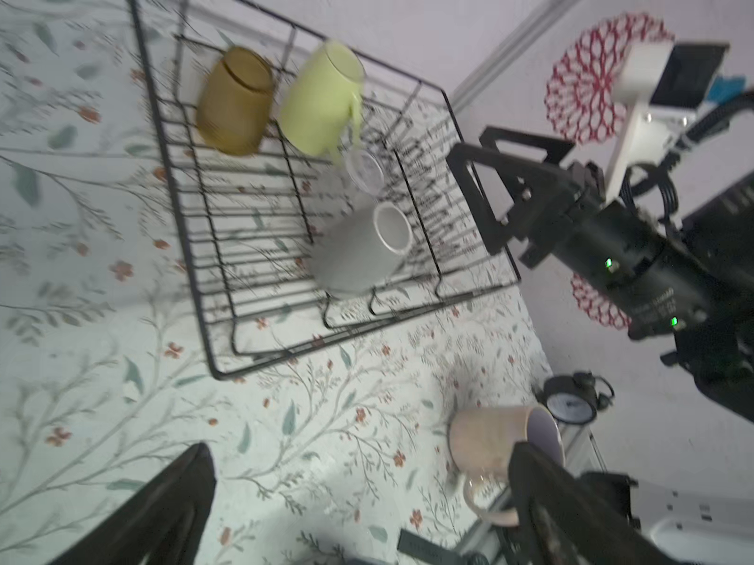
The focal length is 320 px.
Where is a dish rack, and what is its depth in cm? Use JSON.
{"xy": [253, 216], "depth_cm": 35.9}
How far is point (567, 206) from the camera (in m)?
0.20
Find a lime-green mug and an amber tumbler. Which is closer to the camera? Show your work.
Lime-green mug: at (323, 102), depth ≈ 35.9 cm
Amber tumbler: at (238, 95), depth ≈ 29.1 cm
Compare the depths: 29.1 < 35.9
Closer to the camera: amber tumbler
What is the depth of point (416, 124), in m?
0.64
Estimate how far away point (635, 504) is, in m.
0.40
